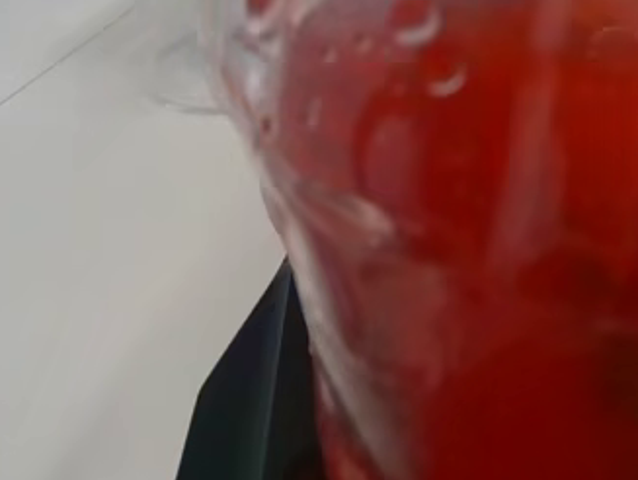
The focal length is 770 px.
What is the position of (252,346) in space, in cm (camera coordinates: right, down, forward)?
(-0.6, 1.0, 7.4)

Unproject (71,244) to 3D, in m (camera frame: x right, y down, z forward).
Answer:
(-0.076, 0.001, 0.246)

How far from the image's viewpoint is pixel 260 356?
73 millimetres

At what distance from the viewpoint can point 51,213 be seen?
259 mm

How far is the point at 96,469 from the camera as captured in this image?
0.186 m

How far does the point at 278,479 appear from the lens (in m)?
0.065

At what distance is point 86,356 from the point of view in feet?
0.697

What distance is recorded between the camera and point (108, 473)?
185 mm

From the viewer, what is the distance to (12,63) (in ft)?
1.119

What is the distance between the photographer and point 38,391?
20.5 centimetres

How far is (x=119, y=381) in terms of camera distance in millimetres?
204
